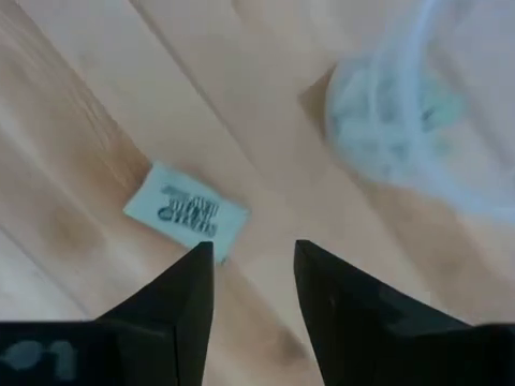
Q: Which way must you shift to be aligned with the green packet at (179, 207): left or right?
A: left
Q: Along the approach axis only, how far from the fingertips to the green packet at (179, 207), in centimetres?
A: roughly 7.6 centimetres
